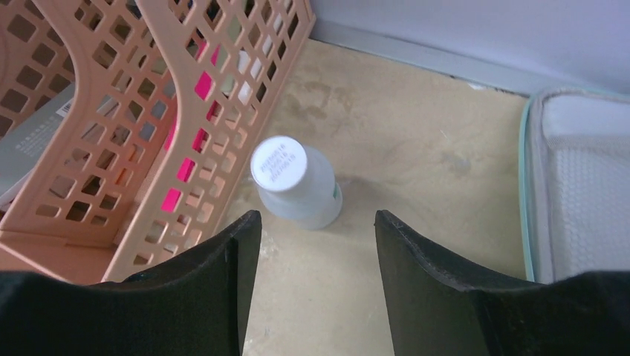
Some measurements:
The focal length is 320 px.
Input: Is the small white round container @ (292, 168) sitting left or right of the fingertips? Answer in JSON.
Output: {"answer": "left"}
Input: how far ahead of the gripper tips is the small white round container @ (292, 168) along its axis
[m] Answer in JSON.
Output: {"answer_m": 0.019}
